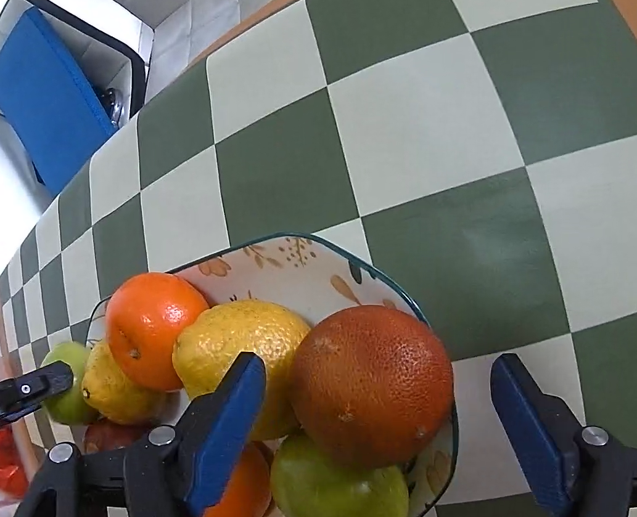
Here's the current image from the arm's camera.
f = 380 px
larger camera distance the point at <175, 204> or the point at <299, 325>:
The point at <175, 204>
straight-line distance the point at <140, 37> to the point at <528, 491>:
1267 mm
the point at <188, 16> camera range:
730 mm
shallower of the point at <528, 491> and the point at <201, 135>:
The point at <528, 491>
